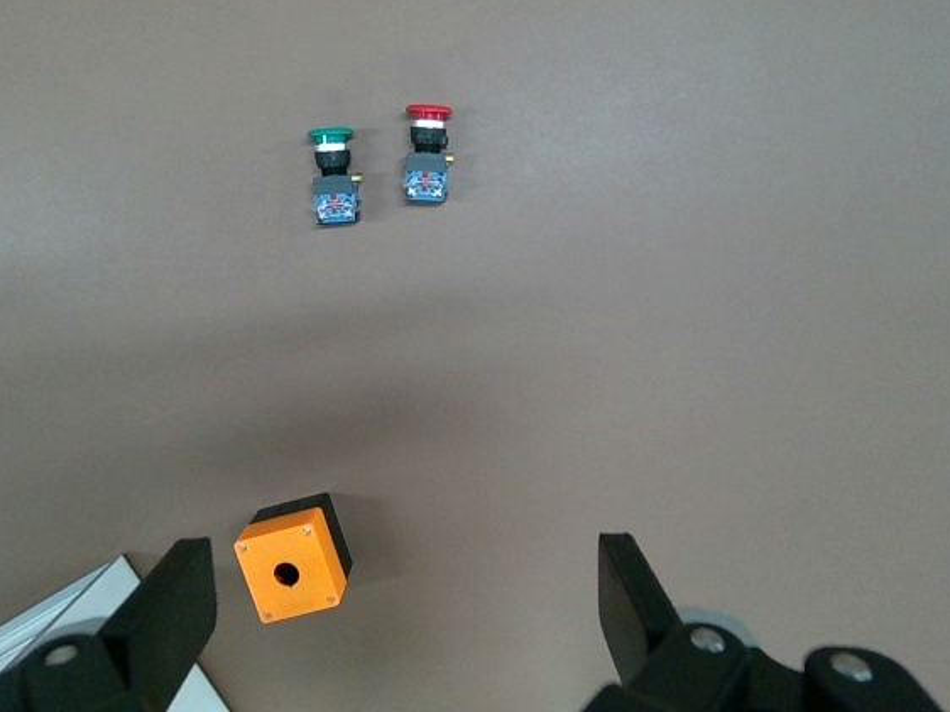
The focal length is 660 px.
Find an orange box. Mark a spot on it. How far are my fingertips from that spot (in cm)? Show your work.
Where the fingertips would meet: at (407, 547), depth ~ 16.4 cm
Orange box: at (294, 558), depth ~ 55.0 cm
Forward = object depth - fingertip depth = 55.0 - 16.4 = 38.6 cm
Right of the fingertips ~ -12.0 cm
Down from the fingertips ~ 15.1 cm
Straight-line distance = sqrt(forward**2 + right**2 + down**2) = sqrt(38.6**2 + (-12.0)**2 + 15.1**2) = 43.2 cm
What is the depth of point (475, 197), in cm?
56.1
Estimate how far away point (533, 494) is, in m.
0.598
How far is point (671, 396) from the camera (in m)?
0.579
